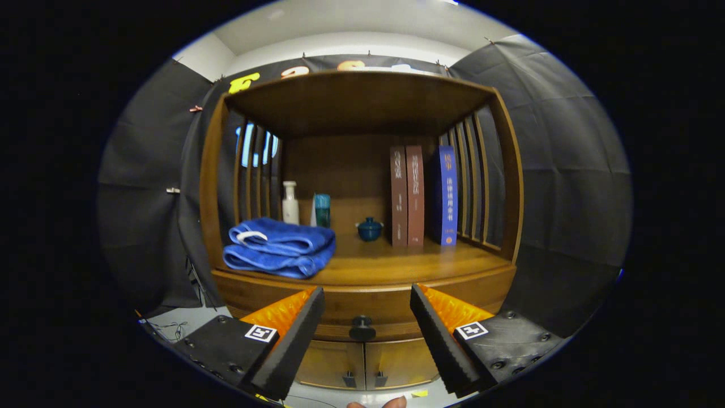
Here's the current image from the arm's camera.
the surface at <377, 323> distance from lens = 0.230 meters.
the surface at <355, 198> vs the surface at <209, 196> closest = The surface at <209, 196>.
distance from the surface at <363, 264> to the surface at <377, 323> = 0.125 meters.
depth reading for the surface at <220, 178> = 0.830 meters.
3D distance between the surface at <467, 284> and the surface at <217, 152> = 0.494 meters.
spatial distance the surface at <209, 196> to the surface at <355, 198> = 0.413 meters.
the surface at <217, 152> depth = 0.243 meters.
